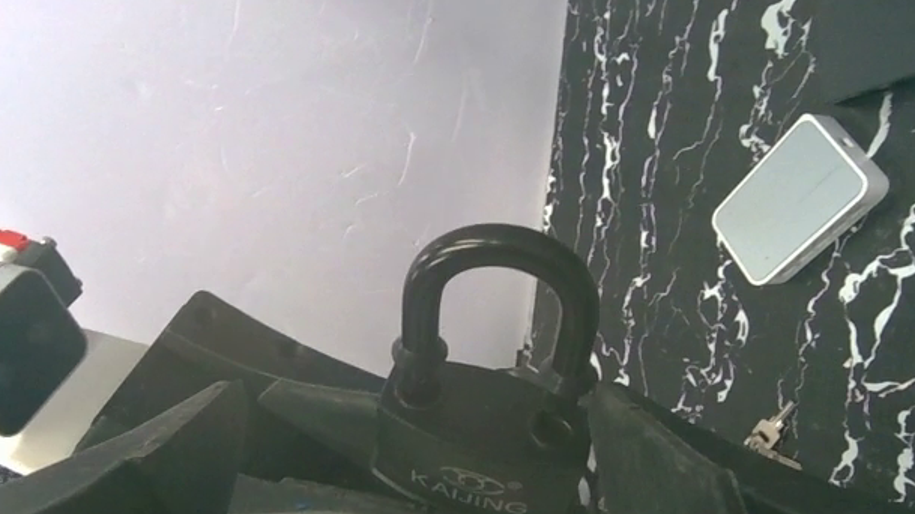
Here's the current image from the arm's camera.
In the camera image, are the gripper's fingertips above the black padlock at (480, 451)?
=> yes
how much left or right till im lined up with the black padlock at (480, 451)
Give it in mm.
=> 20 to the right
